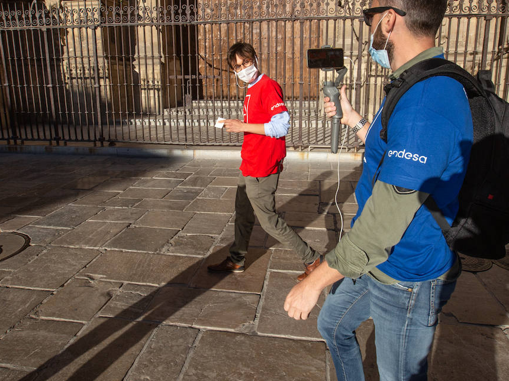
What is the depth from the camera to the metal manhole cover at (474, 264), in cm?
375.2
